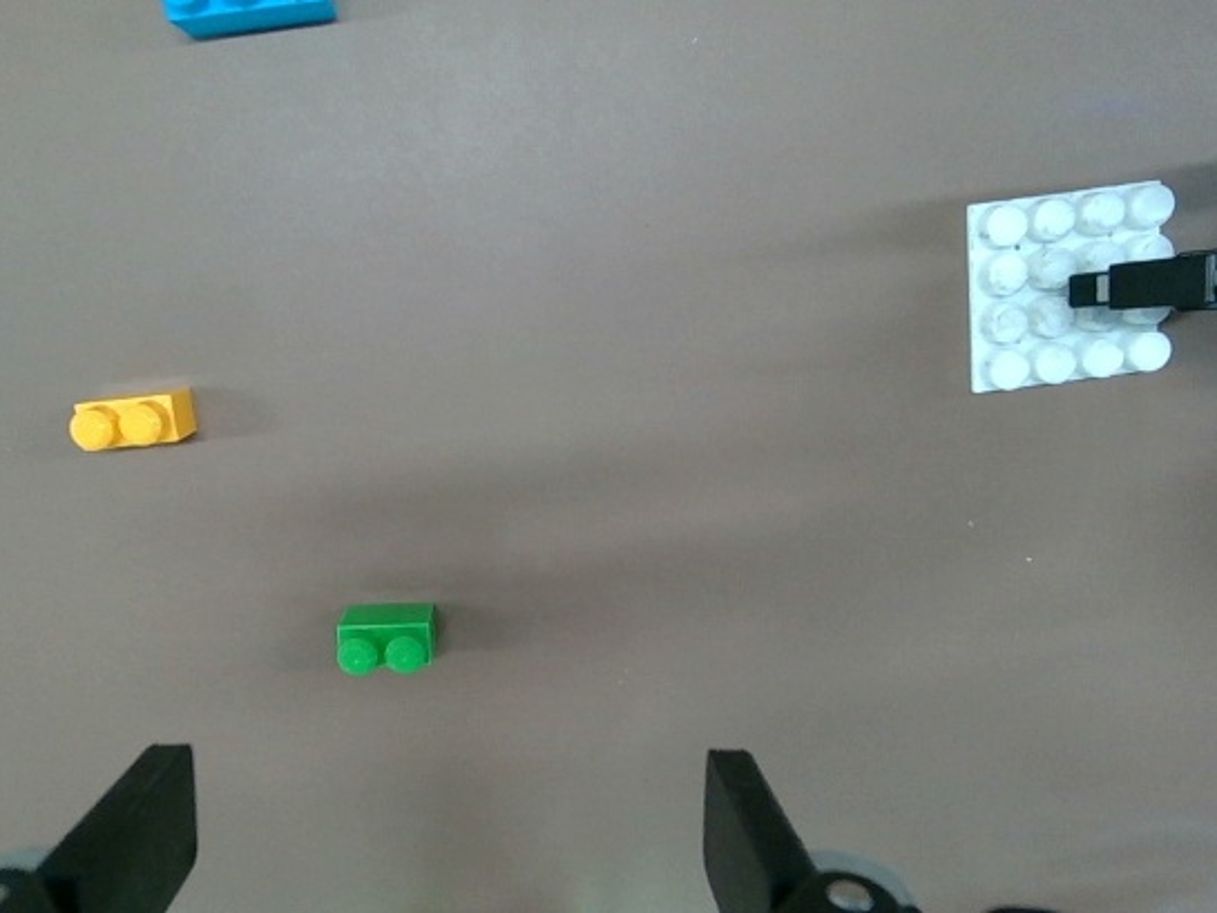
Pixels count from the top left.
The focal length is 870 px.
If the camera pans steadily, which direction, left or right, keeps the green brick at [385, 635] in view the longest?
left
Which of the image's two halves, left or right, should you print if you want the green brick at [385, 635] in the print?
left
